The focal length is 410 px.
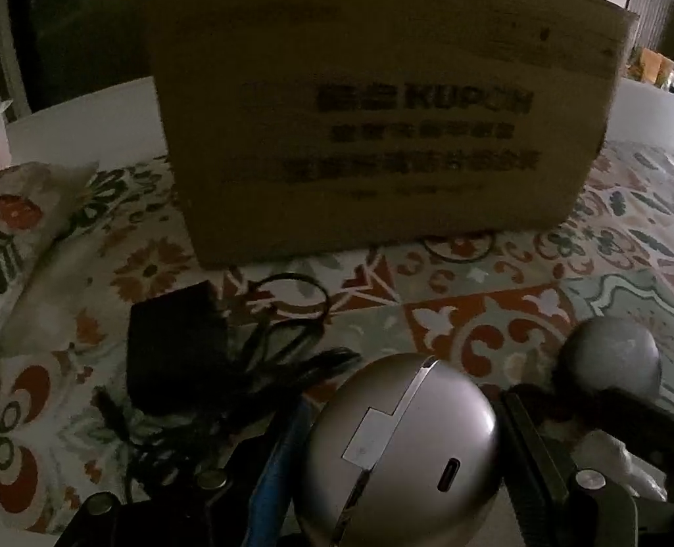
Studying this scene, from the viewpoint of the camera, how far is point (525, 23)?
0.137 metres

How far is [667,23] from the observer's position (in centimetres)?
169.9

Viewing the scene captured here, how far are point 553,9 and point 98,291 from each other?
0.277 meters

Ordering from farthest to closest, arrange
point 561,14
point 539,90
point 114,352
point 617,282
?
1. point 617,282
2. point 114,352
3. point 539,90
4. point 561,14

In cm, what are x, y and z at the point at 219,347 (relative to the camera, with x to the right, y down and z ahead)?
(-4.6, 2.8, 15.0)

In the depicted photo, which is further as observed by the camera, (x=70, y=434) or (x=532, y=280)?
(x=532, y=280)

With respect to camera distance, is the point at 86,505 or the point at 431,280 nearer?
the point at 86,505

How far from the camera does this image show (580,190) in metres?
0.212

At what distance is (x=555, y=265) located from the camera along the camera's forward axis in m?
0.214

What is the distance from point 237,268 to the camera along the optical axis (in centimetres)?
21.8

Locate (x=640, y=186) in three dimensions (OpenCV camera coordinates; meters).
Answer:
(0.272, -0.086, 0.288)

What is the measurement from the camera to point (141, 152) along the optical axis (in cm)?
32.9

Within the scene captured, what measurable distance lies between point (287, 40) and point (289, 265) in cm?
11.8

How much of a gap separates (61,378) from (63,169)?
6.29 inches

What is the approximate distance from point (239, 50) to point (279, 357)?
0.121 m

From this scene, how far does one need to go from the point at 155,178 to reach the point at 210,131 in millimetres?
165

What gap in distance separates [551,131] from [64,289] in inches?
11.65

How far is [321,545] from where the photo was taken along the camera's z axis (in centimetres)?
8.1

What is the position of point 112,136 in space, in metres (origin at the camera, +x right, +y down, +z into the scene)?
(-0.241, -0.145, 0.364)

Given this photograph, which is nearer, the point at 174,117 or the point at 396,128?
the point at 174,117

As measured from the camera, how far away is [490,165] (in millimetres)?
192

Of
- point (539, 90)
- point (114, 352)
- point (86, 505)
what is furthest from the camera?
point (114, 352)

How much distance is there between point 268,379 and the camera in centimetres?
14.8
